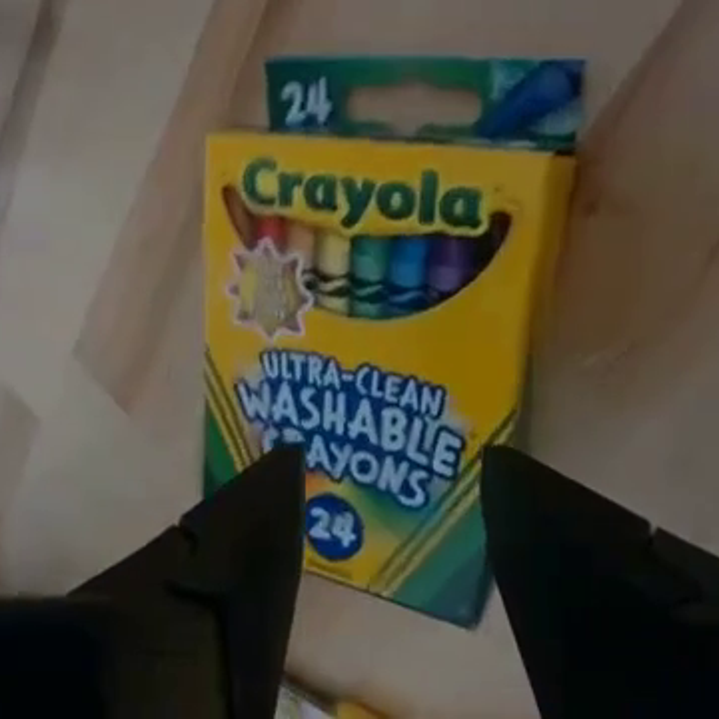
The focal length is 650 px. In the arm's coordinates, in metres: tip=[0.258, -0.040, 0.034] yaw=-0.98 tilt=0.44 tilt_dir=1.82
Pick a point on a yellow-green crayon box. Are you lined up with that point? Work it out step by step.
Yellow-green crayon box: at (376, 338)
Spot straight below the gripper: (437, 441)
Error right in the image ≈ -0.012 m
Error up in the image ≈ 0.020 m
Image right, in the arm's axes = (cos(yaw), sin(yaw)) = (cos(-0.98), sin(-0.98)) = (0.557, -0.830)
Image up, in the arm's axes = (-sin(yaw), cos(yaw)) = (0.830, 0.557)
Move = error right * image right + error up * image up = -0.012 * (0.557, -0.830) + 0.020 * (0.830, 0.557) = (0.010, 0.021) m
New position = tip + move = (0.258, -0.040) + (0.010, 0.021) = (0.268, -0.019) m
Length of the move = sqrt(0.010^2 + 0.021^2) = 0.023 m
Lined up (within 0.02 m)? 0.023 >= 0.02, so no
